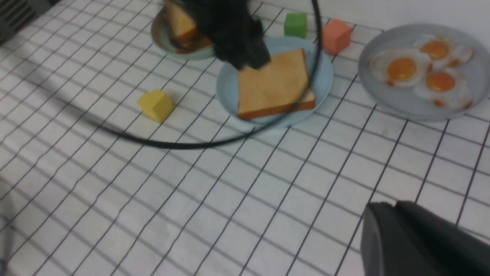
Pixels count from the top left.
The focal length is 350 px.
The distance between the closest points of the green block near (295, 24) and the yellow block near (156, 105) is 23 cm.
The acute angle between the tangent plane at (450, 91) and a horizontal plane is 7°.
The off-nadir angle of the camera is 36°.
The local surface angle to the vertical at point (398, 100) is 88°.
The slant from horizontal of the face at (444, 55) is 6°.
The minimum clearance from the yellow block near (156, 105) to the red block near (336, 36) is 27 cm.
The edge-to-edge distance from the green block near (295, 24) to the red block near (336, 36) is 3 cm.
